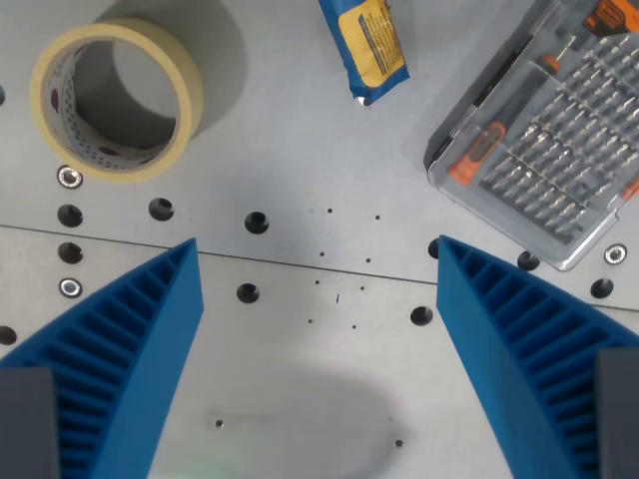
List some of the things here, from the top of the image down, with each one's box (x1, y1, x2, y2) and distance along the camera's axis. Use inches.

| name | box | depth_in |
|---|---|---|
| blue yellow snack wrapper | [320, 0, 409, 105] | 14.5 |
| screwdriver bit set case | [425, 0, 639, 270] | 16.2 |
| beige masking tape roll | [31, 18, 203, 183] | 15.3 |

